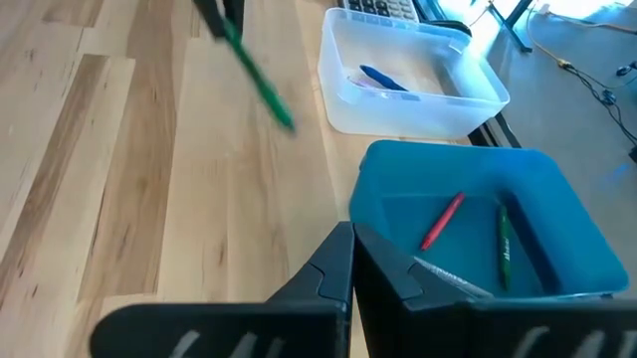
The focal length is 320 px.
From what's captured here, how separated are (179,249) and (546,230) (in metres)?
0.309

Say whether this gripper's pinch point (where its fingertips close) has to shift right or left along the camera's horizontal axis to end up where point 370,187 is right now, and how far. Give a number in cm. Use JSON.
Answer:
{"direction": "right", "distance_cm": 2.2}

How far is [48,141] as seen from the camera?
24.5cm

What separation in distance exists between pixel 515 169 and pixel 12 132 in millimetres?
422

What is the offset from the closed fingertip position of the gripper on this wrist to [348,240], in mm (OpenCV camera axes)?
(-4, -2, -20)

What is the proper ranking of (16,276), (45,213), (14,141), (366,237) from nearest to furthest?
(366,237)
(16,276)
(45,213)
(14,141)

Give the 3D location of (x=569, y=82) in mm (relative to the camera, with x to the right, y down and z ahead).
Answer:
(1951, -784, 2545)

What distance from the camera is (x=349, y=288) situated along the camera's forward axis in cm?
6.6

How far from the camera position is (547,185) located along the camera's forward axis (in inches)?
11.47

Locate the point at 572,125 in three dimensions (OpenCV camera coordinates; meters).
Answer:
(1.693, -0.373, 2.183)

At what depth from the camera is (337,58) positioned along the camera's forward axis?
0.963 feet

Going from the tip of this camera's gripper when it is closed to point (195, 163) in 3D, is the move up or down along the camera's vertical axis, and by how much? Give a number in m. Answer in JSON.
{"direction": "up", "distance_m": 0.033}

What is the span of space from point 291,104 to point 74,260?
0.736 ft

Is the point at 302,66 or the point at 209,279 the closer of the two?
the point at 209,279

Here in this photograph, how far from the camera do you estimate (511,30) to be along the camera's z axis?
2793 mm

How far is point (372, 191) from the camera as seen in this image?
229mm

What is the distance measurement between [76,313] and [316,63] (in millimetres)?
328

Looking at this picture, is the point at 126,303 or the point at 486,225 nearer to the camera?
the point at 126,303

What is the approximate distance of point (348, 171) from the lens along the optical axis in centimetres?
30.8

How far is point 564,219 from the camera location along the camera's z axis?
10.87 inches

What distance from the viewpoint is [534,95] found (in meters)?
2.273

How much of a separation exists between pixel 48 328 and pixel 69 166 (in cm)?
11.5

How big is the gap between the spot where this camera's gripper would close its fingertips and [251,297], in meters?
0.143

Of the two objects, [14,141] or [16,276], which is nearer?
[16,276]

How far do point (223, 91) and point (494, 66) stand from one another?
2.567 meters

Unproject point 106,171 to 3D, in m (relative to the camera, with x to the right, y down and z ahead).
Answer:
(-0.167, -0.007, 0.244)

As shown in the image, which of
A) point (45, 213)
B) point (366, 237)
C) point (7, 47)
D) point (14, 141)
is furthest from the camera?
point (7, 47)
